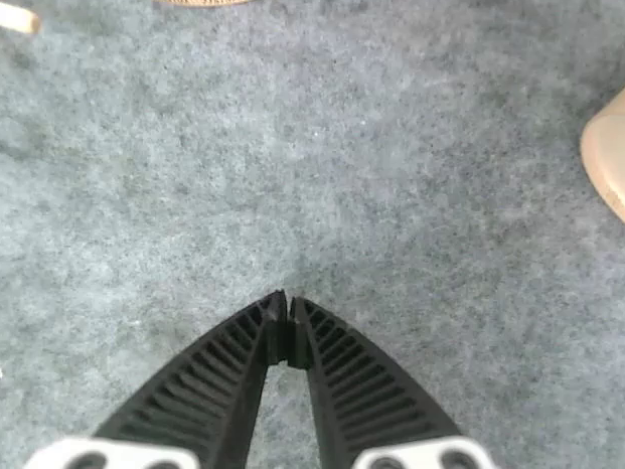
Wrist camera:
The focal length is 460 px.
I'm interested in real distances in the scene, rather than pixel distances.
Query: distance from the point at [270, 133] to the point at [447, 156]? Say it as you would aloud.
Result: Two inches.
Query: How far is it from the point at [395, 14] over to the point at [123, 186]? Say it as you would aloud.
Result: Four inches.
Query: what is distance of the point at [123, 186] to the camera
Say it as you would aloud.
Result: Five inches.
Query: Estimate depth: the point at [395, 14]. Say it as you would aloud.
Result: Five inches.
